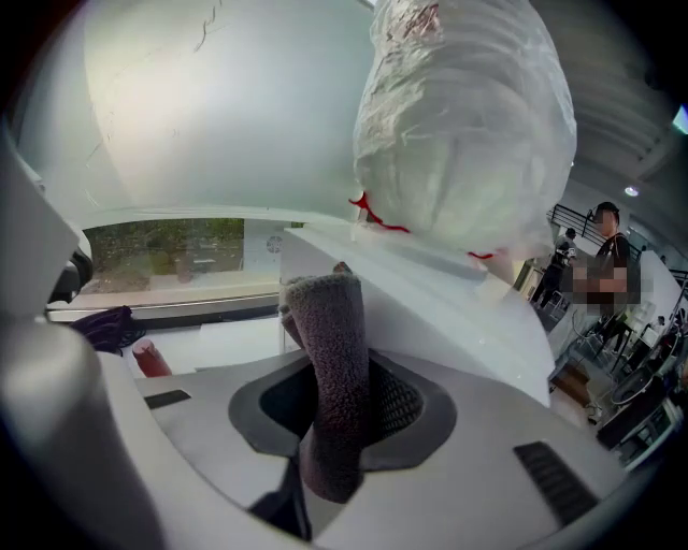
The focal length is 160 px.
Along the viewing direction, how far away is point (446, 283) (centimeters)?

11.5 centimeters

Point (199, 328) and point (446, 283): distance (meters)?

0.733 meters

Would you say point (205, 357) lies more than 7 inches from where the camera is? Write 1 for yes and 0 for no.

1

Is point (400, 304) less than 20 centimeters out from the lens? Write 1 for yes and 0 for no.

1

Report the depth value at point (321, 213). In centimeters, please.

67.8 centimeters

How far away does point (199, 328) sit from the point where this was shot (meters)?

0.460 meters

